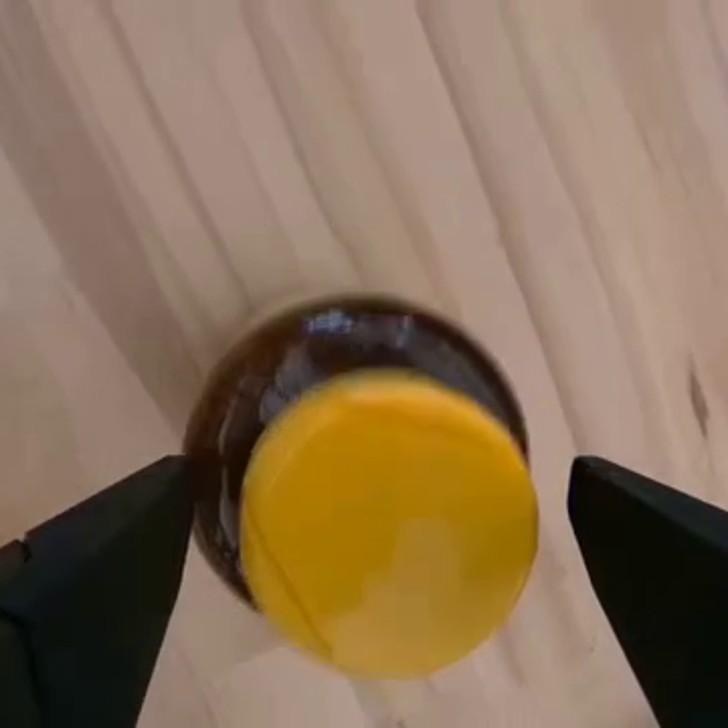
need width of the yellow cap
Report lengths in inches. Format: JSON -> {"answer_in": 1.8}
Need depth of the yellow cap from the camera. Report lengths in inches. Format: JSON -> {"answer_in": 3.9}
